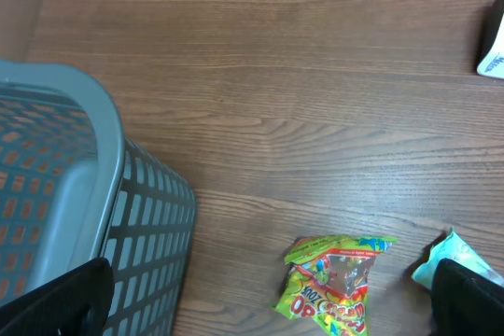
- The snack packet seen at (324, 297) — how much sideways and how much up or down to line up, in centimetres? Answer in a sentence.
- 7.2 cm right and 24.5 cm down should do it.
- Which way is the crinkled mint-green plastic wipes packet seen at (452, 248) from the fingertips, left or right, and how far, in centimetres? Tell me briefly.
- Looks like 24.4 cm right.
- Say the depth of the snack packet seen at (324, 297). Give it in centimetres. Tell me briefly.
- Depth: 38.6 cm.
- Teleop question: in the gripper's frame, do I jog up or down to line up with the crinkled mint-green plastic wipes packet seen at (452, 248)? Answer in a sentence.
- In the gripper's own frame, pointing straight at the crinkled mint-green plastic wipes packet seen at (452, 248) requires the gripper to move down.
